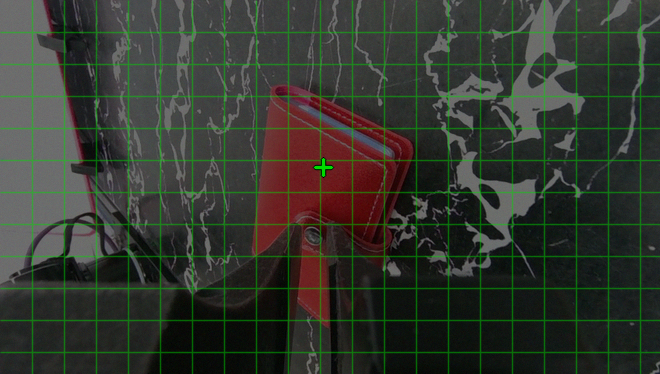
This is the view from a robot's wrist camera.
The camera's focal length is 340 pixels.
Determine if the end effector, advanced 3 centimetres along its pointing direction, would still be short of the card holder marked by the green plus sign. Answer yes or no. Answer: No.
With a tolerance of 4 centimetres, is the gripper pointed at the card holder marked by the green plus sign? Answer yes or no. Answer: Yes.
